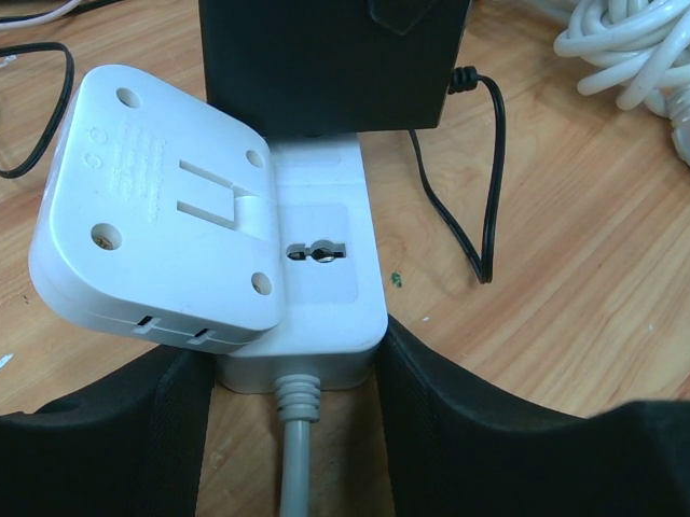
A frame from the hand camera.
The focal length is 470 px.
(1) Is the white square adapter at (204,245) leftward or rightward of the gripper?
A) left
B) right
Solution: A
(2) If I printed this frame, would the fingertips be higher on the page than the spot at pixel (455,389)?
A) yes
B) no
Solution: A
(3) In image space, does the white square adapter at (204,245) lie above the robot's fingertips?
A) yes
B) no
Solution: A
